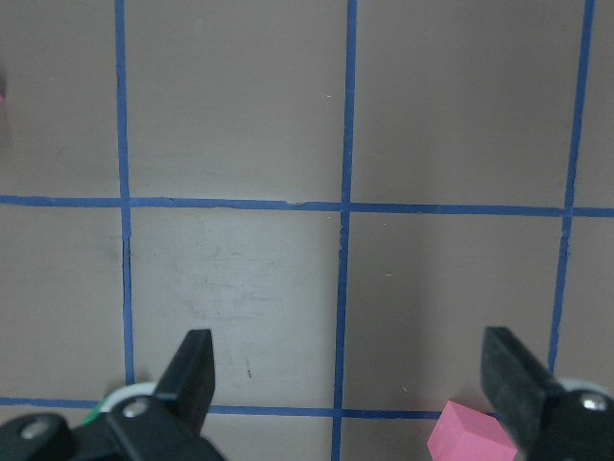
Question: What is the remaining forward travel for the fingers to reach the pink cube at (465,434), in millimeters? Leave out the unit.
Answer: 251

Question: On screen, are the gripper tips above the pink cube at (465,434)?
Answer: yes

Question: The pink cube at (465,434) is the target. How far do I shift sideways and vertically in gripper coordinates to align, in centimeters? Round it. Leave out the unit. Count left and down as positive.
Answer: (-13, 22)

